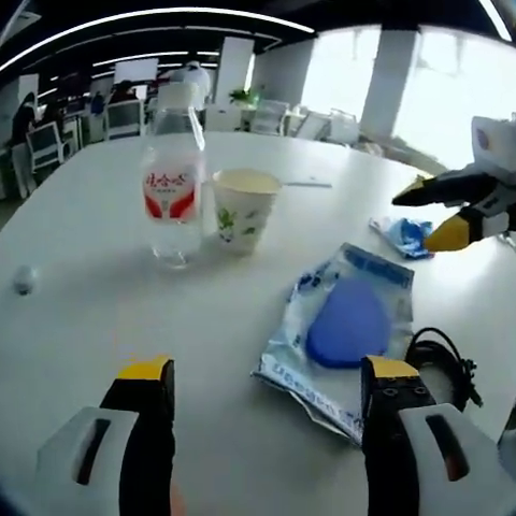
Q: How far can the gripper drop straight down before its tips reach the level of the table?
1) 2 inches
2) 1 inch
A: 1) 2 inches
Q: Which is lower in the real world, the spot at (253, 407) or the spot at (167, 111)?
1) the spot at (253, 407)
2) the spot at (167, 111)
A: 1) the spot at (253, 407)
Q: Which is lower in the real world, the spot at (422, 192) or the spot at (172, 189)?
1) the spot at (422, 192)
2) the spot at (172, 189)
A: 2) the spot at (172, 189)
